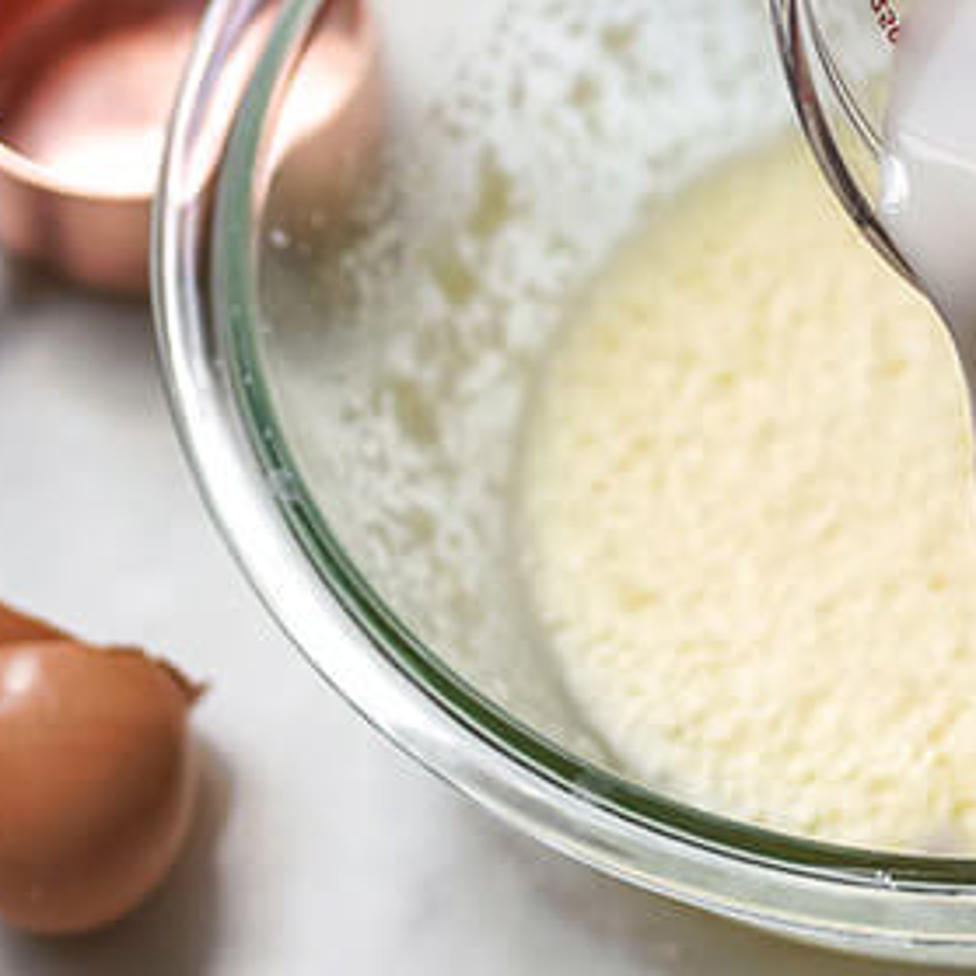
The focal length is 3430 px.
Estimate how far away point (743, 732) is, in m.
0.54
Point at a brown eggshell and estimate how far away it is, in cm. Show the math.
Pixel: (57, 778)
Edge pixels: (40, 641), (78, 928)
Span in pixels = sqrt((78 - 40)^2 + (928 - 641)^2) = 290 px
Physical span: about 4.3 cm
Depth = focal length * physical span / span in pixels = 3430 * 4.3 / 290 = 50.9 cm
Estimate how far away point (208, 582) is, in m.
0.57
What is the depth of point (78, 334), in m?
0.59
